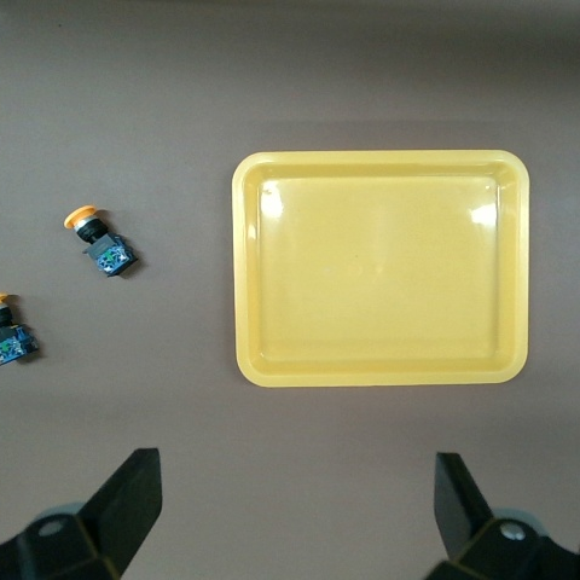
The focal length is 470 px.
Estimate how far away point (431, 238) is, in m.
0.553
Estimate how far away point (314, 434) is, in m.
0.565
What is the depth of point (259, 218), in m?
0.548
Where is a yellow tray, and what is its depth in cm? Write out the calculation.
Location: (377, 160)
Opposite edges: (234, 270), (528, 267)
Size in the image = √((528 − 234)² + (270 − 267)²) = 294 px
Actual size ≈ 33.5 cm
Depth = focal length × actual size / size in the image = 470 × 33.5 / 294 = 53.6 cm
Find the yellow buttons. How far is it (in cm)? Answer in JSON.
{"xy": [1, 326], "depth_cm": 53.4}
